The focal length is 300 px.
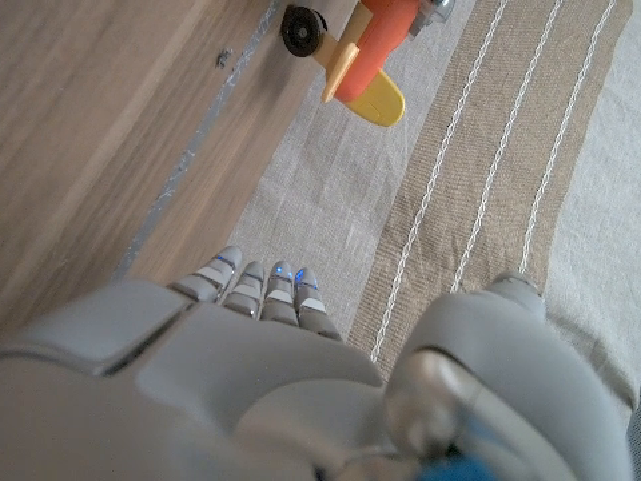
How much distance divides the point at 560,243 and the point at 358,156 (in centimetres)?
42.6

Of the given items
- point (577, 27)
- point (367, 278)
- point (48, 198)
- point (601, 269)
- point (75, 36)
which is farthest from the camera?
point (577, 27)

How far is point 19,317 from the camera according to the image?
15.8cm

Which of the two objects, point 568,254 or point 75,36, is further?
point 568,254

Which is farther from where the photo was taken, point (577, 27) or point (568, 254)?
point (577, 27)

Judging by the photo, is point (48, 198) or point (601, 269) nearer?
point (48, 198)

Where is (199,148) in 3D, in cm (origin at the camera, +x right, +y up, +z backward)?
(-10.4, 7.2, -26.1)

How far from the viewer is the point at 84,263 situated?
0.187 m

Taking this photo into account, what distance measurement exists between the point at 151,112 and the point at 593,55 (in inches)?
34.38

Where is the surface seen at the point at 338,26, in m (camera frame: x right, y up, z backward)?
(0.026, 0.275, -0.422)

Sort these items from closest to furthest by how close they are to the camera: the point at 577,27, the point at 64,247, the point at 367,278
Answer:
the point at 64,247 → the point at 367,278 → the point at 577,27

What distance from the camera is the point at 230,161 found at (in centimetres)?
34.3

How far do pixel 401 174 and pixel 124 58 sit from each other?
468mm

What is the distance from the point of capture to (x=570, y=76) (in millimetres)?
618

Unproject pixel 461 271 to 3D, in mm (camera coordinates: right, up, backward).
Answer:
(260, -54, -536)

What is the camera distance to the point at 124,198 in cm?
19.5

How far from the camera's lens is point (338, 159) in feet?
1.766

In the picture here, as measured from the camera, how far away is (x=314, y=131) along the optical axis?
54.1cm

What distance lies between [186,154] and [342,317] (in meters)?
0.351

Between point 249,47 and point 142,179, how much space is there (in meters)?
0.143

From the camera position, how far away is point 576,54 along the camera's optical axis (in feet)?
2.057

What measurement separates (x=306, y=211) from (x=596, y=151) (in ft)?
2.011

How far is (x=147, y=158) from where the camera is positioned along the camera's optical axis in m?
0.199
